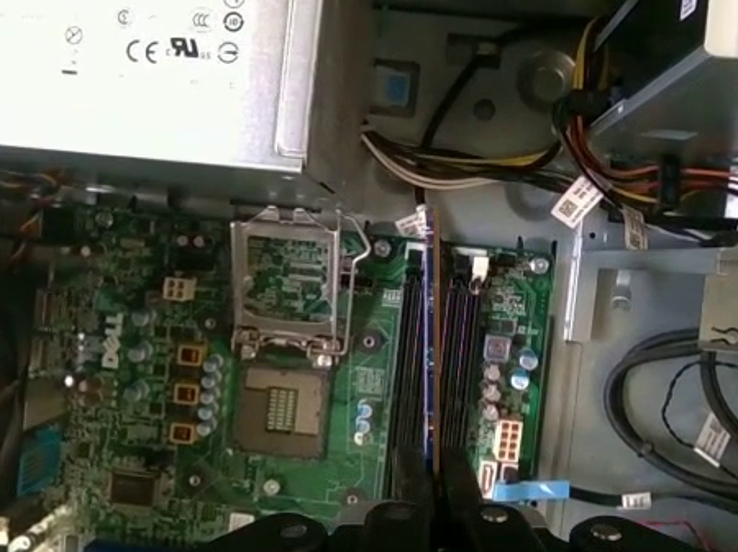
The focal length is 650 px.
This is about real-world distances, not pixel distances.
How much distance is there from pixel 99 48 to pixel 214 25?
0.029 m

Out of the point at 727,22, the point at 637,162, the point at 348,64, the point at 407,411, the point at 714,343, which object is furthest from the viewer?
the point at 407,411

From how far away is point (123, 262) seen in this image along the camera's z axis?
307mm

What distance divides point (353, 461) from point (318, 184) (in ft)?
0.532

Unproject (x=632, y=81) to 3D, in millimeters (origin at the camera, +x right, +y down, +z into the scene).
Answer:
(86, -64, 208)

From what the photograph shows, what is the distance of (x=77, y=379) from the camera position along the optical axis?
310 mm

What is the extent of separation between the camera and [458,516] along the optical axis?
0.119m

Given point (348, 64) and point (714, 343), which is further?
point (714, 343)

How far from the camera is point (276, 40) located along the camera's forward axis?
15.8 centimetres

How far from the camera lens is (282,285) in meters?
0.302

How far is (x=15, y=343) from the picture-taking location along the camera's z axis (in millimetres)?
253

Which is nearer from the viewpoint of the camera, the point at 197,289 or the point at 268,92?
the point at 268,92

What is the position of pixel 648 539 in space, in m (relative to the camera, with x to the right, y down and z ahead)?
(0.046, 0.043, 0.105)

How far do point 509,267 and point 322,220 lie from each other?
88 mm

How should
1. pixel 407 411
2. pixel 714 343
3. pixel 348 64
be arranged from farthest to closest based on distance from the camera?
pixel 407 411, pixel 714 343, pixel 348 64

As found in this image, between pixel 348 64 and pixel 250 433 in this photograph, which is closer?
pixel 348 64

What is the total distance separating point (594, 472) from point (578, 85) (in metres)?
0.179

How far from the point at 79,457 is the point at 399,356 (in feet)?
0.529

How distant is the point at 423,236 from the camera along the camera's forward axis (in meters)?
0.298

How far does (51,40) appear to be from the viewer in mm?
161

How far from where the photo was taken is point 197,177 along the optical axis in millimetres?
203

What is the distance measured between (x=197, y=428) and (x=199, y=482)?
2.8 cm

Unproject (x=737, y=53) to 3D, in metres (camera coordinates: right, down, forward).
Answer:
(0.087, -0.053, 0.149)
